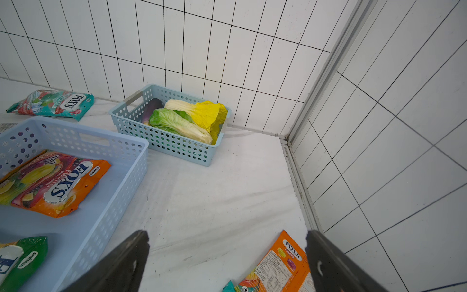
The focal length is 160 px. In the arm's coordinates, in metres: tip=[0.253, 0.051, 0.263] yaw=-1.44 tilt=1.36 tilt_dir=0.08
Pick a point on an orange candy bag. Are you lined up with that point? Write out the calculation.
Orange candy bag: pixel (46, 187)
Where the gripper would land if lowered straight down: below the picture
Offset right in the picture ≈ -0.298 m
Offset up in the picture ≈ 0.145 m
Picture right, in the arm's axes = (cos(yaw), sin(yaw)) = (cos(-1.44), sin(-1.44)) = (0.130, -0.991)
Picture up, in the arm's axes = (-sin(yaw), cos(yaw)) = (0.991, 0.130)
Move = offset right * picture right + offset up * picture up = -0.298 * (0.130, -0.991) + 0.145 * (0.991, 0.130) = (0.105, 0.314) m
New position = tip + move = (0.253, 0.051) + (0.105, 0.314) = (0.358, 0.365) m
Distance to move = sqrt(0.105^2 + 0.314^2) = 0.331 m
Lined up (within 0.02 m)? 0.331 >= 0.02, so no
